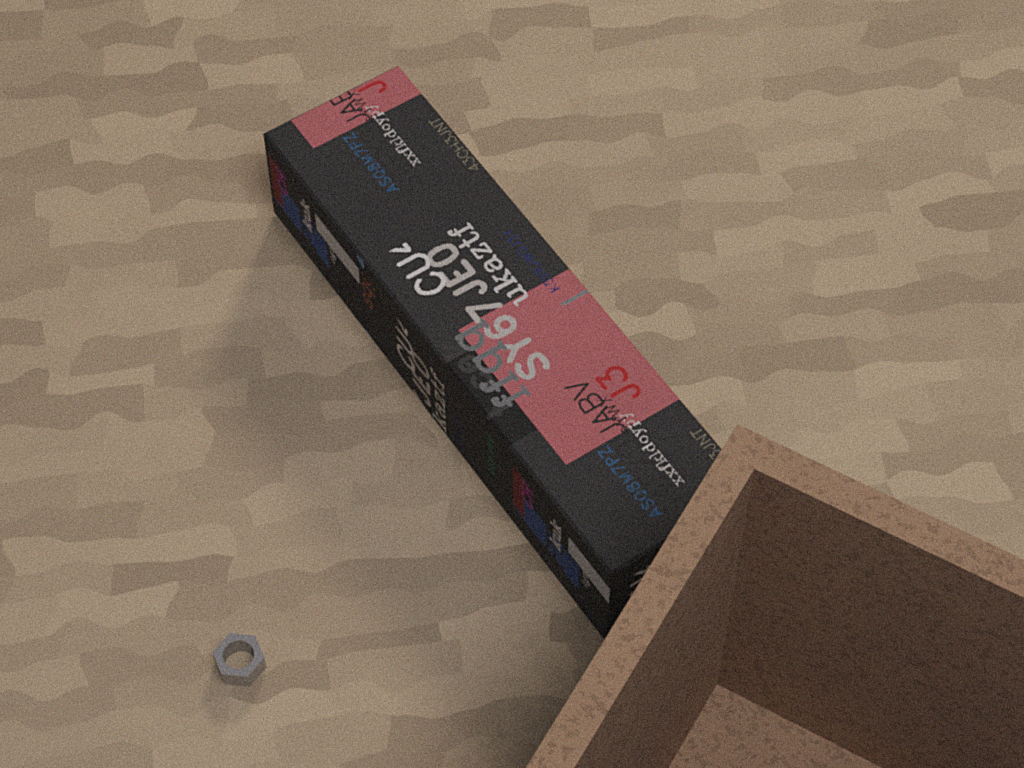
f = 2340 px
Which is further into the scene, the spot at pixel (807,27) or the box at (492,335)? Reply in plain English.
The spot at pixel (807,27) is more distant.
what's the real distance the box at (492,335) to the nut at (235,646)
Reply in plain English.
Just about 11.4 centimeters.
Which has the lower depth value, the spot at pixel (979,657) or the spot at pixel (462,394)? Reply in plain English.
Going with the spot at pixel (979,657).
i need the depth for the nut at (235,646)
Reply in plain English.
The nut at (235,646) sits about 65.9 centimeters away.
